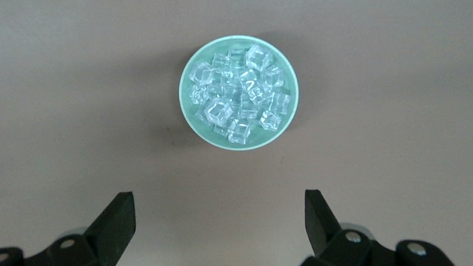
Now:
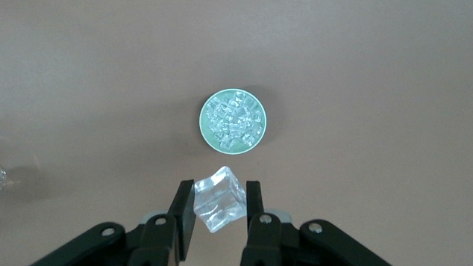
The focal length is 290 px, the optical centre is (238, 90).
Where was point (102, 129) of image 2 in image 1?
[30, 104]
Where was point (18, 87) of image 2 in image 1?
out of view
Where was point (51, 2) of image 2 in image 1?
out of view
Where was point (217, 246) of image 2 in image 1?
out of view
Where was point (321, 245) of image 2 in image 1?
on the gripper
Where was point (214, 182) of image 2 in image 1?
moved
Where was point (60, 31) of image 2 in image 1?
out of view
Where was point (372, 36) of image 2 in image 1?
out of view
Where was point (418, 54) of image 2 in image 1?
out of view
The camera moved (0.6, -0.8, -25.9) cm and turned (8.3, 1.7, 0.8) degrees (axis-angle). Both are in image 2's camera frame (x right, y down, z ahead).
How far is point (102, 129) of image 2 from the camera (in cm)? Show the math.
Match in image 1: (30, 104)
Lens distortion: small
Corrected for the turn = (30, 104) rotated by (-8.3, -1.7, -0.8) degrees = (13, 151)
Shift in x = 13 - 102 = -89 px
Pixels from centre = 13 - 238 = -225 px
Depth = (focal length × move right - pixels from centre × move ahead) / shift = (290 × 0.6 - (-225) × (-25.9)) / (-89) = (174 - 5827.5) / (-89) = -5653.5 / (-89) = 63.5 cm
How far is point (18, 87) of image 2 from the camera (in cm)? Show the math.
Match in image 1: out of view, so can't triangulate
Estimated depth ≈ 62.4 cm
